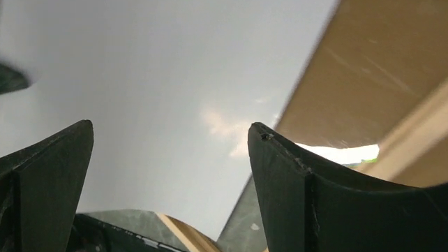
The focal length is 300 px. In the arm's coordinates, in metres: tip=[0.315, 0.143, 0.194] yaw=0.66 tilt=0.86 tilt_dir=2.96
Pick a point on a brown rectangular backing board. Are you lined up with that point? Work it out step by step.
Brown rectangular backing board: at (395, 45)
Going straight down, the gripper lands at: (293, 68)
Gap right in the picture ~ 0.076 m
Gap up in the picture ~ 0.028 m
Picture right, in the arm's axes = (cos(yaw), sin(yaw)) = (cos(0.66), sin(0.66)) = (0.790, 0.613)
Picture up, in the arm's axes = (-sin(yaw), cos(yaw)) = (-0.613, 0.790)
Move = gap right * picture right + gap up * picture up = 0.076 * (0.790, 0.613) + 0.028 * (-0.613, 0.790) = (0.043, 0.069) m
Target = tip + move = (0.315, 0.143) + (0.043, 0.069) = (0.358, 0.212) m
Length of the move = sqrt(0.043**2 + 0.069**2) = 0.081 m
Lined up (within 0.02 m)? 0.081 >= 0.02, so no
